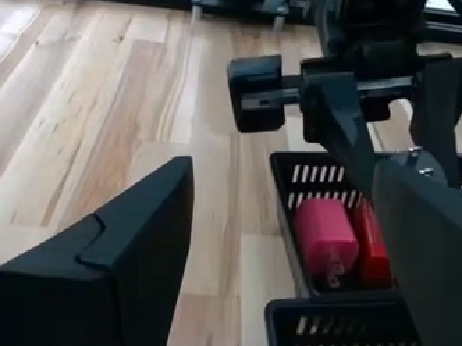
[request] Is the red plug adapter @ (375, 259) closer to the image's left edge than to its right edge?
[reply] No.
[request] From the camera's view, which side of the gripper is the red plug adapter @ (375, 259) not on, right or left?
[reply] Left.
